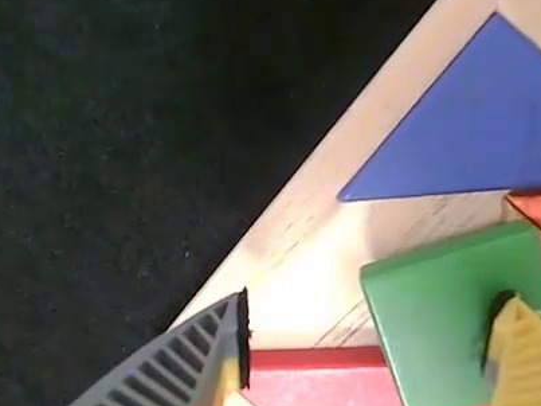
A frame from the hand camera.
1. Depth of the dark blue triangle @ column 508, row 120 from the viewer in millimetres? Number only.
122
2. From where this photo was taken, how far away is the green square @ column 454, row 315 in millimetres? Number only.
125
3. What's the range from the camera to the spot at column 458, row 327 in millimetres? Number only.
126
